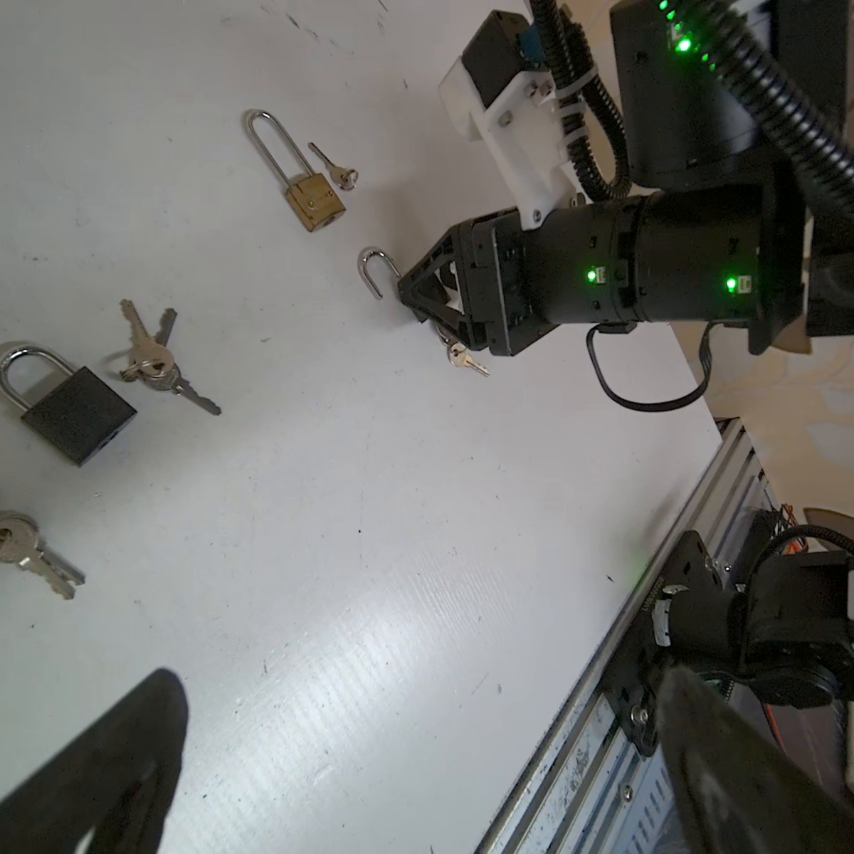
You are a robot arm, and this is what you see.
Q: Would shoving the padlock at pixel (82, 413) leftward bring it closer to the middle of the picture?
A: no
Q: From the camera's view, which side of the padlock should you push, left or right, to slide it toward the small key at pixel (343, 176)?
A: left
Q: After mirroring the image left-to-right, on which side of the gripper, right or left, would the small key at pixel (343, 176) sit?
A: right
